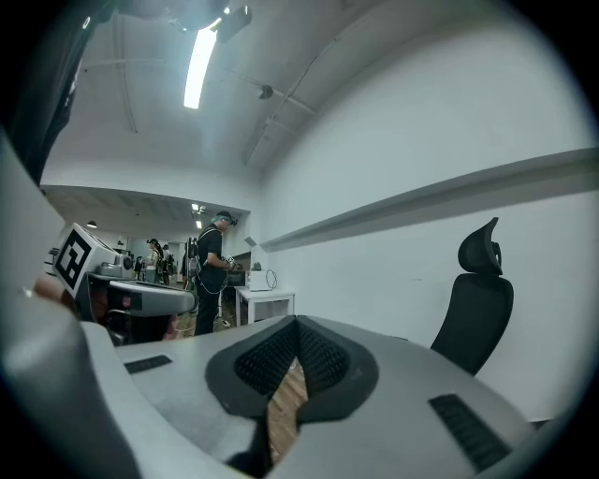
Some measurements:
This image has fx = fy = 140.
- shallower of the spot at pixel (278, 151) and the spot at pixel (284, 356): spot at pixel (284, 356)
- shallower of the spot at pixel (338, 167) and the spot at pixel (284, 204): spot at pixel (338, 167)
- shallower of the spot at pixel (385, 158) and the spot at pixel (296, 195): spot at pixel (385, 158)
- range to the spot at pixel (394, 228) (cm): 82.1
- 3D distance between the spot at pixel (284, 204) and the spot at pixel (278, 151) (cm): 116.3
